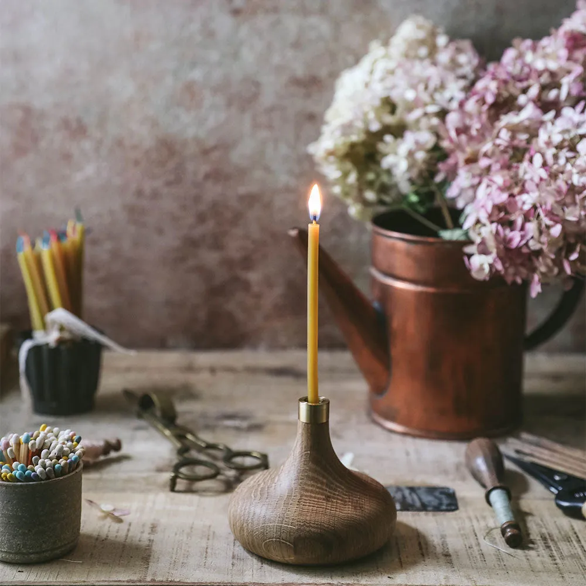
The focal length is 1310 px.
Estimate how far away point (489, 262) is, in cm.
107.0
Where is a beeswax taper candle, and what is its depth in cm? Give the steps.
Location: (312, 294)
Edge pixels: (310, 401), (316, 183)
Apparent size = √((316 − 310)² + (401 − 183)²) = 218 px
Real size ≈ 15.3 cm
Depth = focal length × real size ÷ apparent size = 1310 × 15.3 ÷ 218 = 91.9 cm
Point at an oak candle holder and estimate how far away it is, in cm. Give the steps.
Location: (312, 502)
Edge pixels: (229, 504), (394, 503)
Apparent size = √((394 − 229)² + (504 − 503)²) = 165 px
Real size ≈ 12.0 cm
Depth = focal length × real size ÷ apparent size = 1310 × 12.0 ÷ 165 = 95.3 cm
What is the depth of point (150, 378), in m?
1.32
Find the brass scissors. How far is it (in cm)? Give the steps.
Location: (191, 442)
Edge pixels: (122, 391), (265, 469)
Apparent size = √((265 − 122)² + (469 − 391)²) = 163 px
Real size ≈ 14.1 cm
Depth = focal length × real size ÷ apparent size = 1310 × 14.1 ÷ 163 = 113.3 cm
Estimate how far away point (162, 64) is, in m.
1.34
